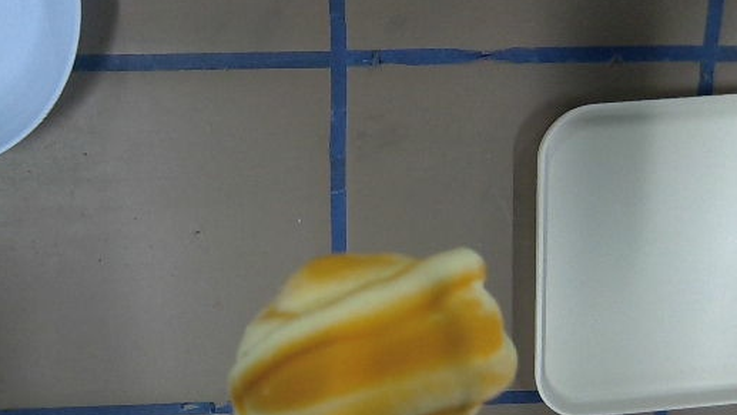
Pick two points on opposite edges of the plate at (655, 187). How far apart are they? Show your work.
True size ≈ 22.2 cm
Edges: (652, 101), (652, 410)
Size in pixels = 410 − 101 = 309 px
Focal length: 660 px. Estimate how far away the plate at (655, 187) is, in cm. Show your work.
Depth = focal length × true size ÷ size in pixels = 660 × 22.2 ÷ 309 = 47.4 cm
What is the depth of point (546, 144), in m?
0.423
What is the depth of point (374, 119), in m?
0.422
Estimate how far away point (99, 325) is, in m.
0.451
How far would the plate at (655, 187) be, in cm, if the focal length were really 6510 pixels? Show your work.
Depth = focal length × true size ÷ size in pixels = 6510 × 22.2 ÷ 309 = 467.7 cm
